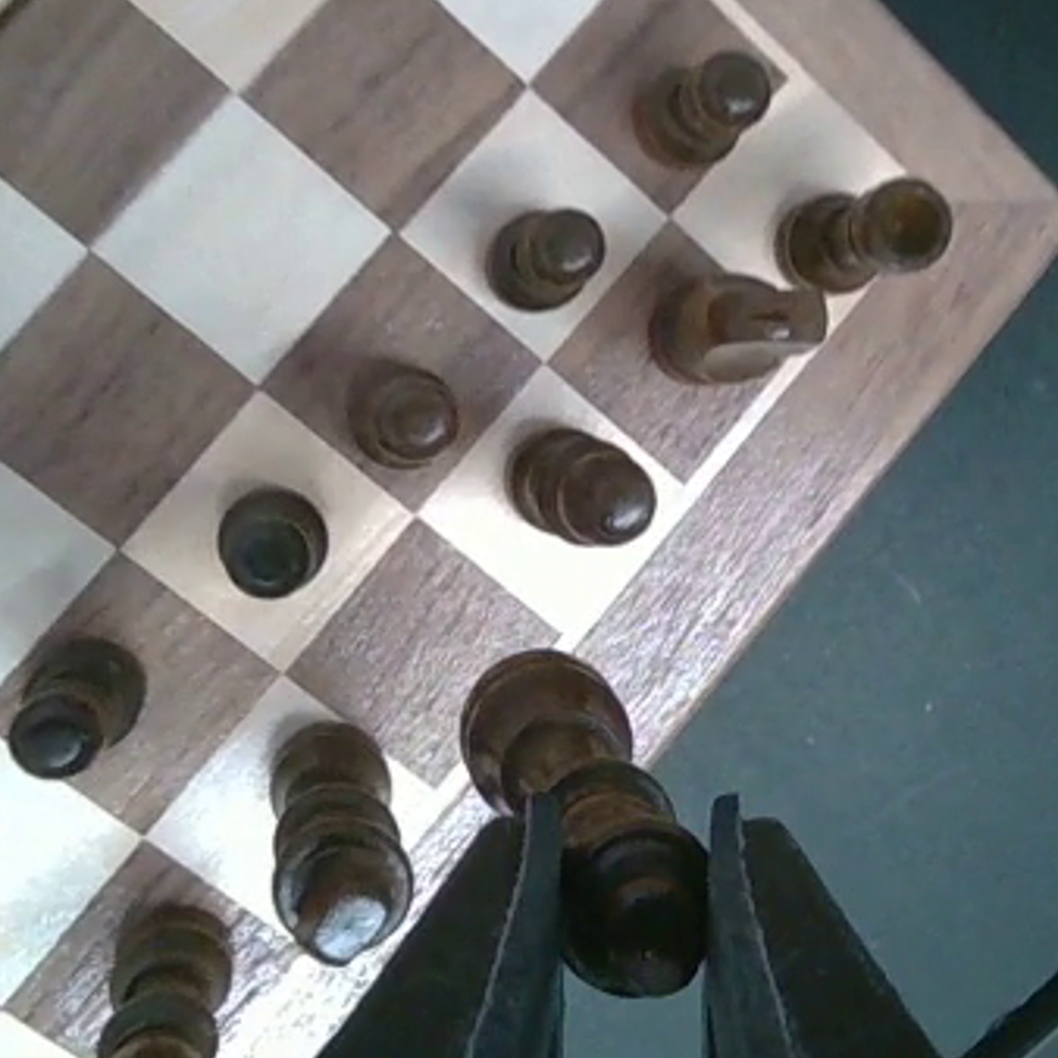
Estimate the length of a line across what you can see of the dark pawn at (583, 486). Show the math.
True size ≈ 1.4 cm
Edge pixels: (559, 537), (606, 441)
Size in the image = √((606 - 559)² + (537 - 441)²) = 107 px
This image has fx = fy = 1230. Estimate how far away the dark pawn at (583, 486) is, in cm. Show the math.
Depth = focal length × true size / size in the image = 1230 × 1.4 / 107 = 16.1 cm
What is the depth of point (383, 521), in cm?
18.5
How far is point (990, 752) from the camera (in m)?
0.241
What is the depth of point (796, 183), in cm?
19.9
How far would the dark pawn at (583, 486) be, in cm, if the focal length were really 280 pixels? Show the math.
Depth = focal length × true size / size in the image = 280 × 1.4 / 107 = 3.7 cm
